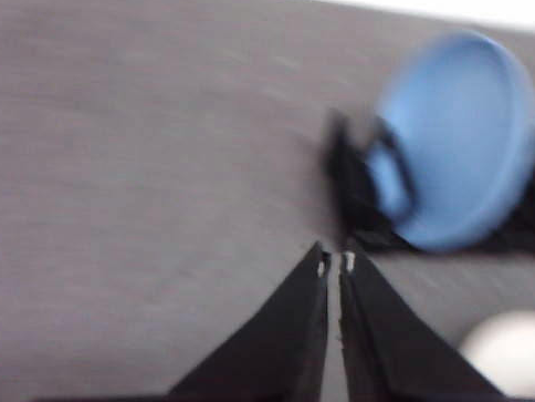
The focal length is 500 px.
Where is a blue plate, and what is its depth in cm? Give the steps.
Position in the image: (459, 111)
Edge pixels: (405, 239), (501, 47)
Size in the image = √((501 - 405)² + (239 - 47)²) = 215 px
Real size ≈ 19.1 cm
Distance = focal length × real size / size in the image = 500 × 19.1 / 215 = 44.4 cm
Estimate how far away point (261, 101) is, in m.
0.622
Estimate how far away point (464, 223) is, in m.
0.410
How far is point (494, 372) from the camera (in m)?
0.408
